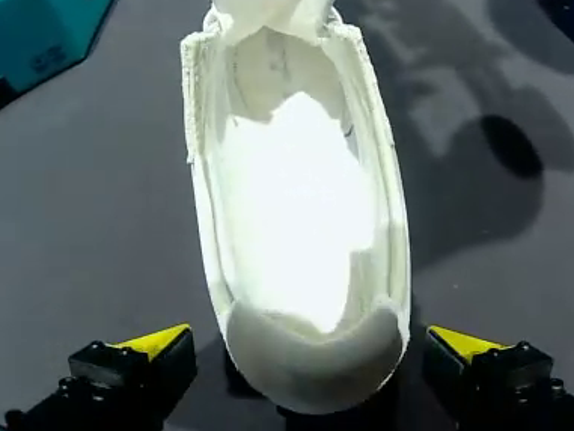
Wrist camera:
What is the distance between the camera and the point at (460, 139)?
Answer: 8.1 inches.
What's the camera depth reading for the point at (104, 162)?
Answer: 9.1 inches.
How far off is the point at (460, 247) from whoever took this picture?
Answer: 7.1 inches.
which one is more distant the point at (564, 237) or the point at (531, 33)
Answer: The point at (531, 33).
